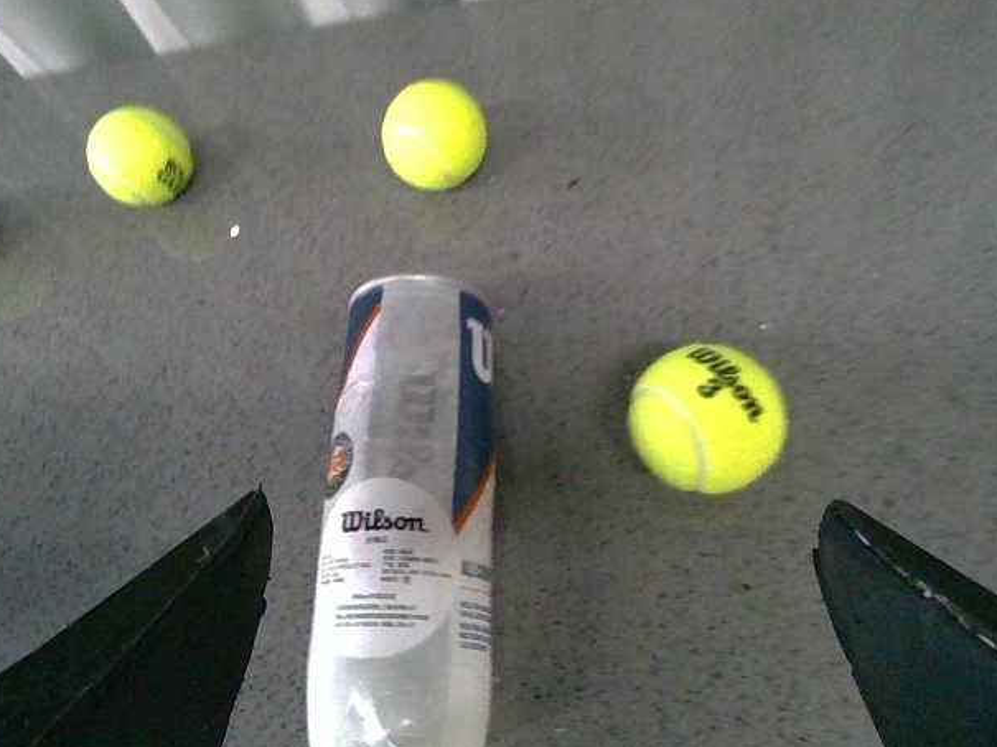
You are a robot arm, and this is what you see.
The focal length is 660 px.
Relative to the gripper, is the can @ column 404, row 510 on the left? yes
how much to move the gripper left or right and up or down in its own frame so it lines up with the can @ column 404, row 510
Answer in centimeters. It's 3.8 cm left and 11.0 cm down.
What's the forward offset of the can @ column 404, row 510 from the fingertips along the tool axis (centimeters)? Around 12.1 cm to go.
